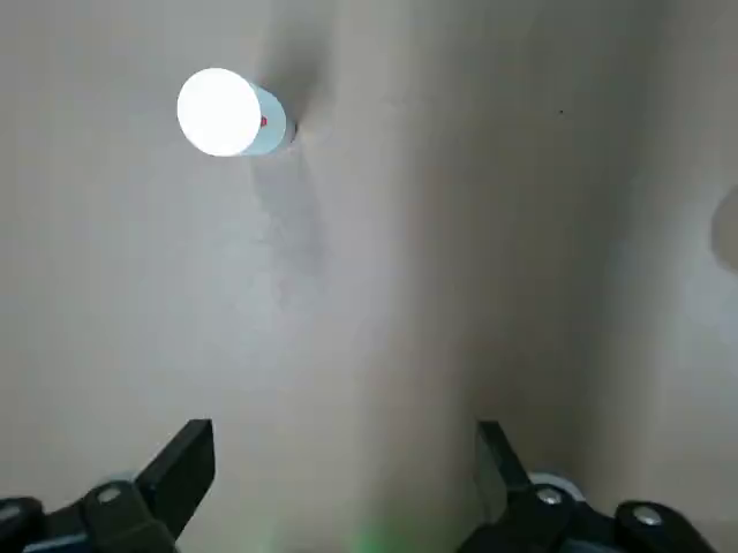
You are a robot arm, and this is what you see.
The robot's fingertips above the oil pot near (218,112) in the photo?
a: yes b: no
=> b
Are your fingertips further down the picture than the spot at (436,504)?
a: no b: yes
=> a
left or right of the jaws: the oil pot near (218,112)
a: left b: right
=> a
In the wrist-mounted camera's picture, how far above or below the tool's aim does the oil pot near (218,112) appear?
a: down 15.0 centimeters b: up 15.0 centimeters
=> b
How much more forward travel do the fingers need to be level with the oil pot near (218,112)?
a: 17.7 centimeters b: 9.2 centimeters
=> a
